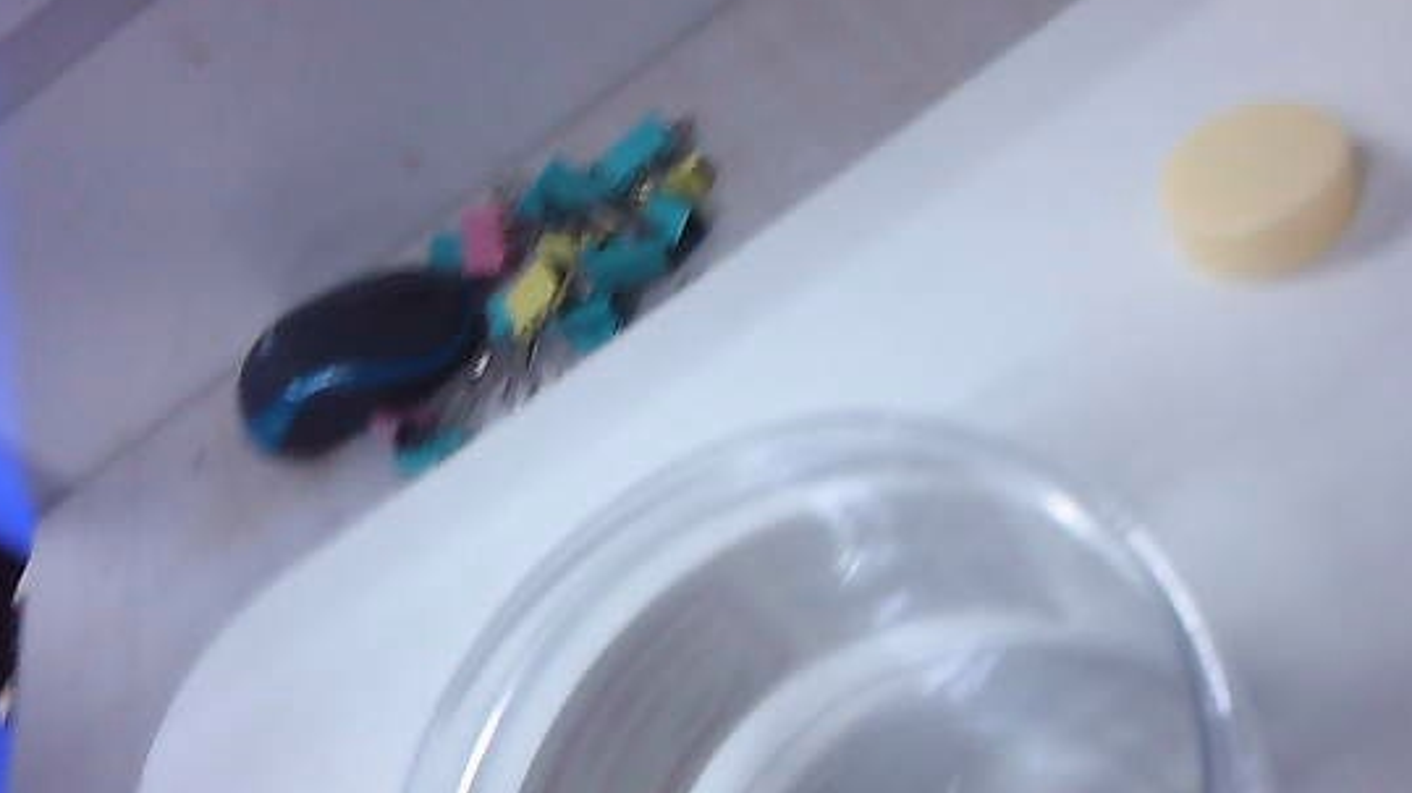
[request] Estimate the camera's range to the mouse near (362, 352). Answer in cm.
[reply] 41.5 cm
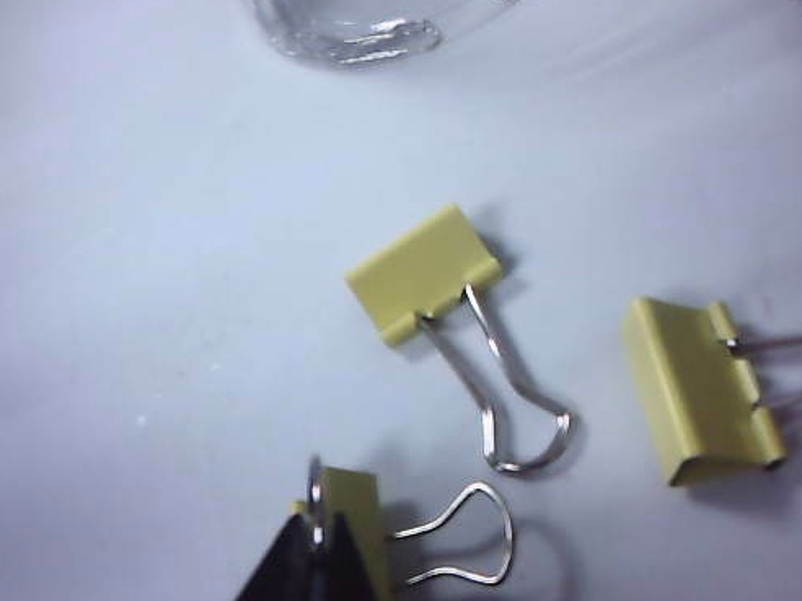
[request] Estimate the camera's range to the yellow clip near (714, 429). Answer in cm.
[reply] 10.2 cm
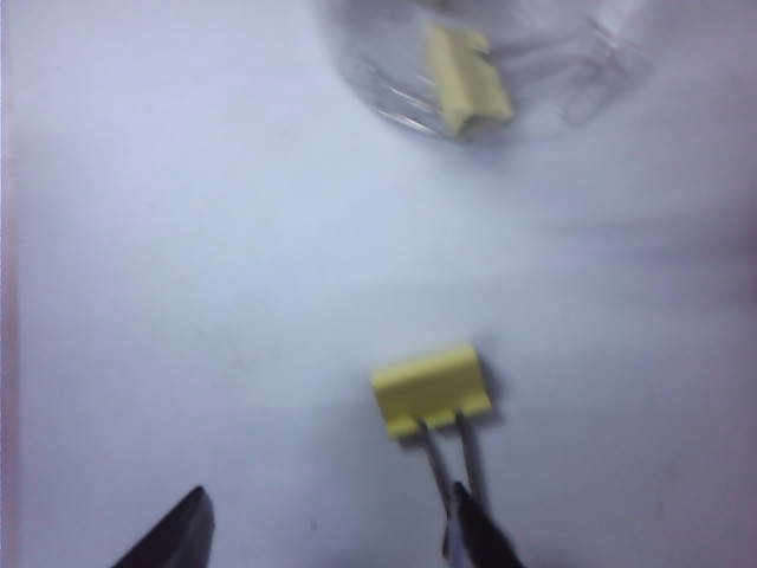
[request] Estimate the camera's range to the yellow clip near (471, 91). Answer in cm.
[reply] 14.1 cm
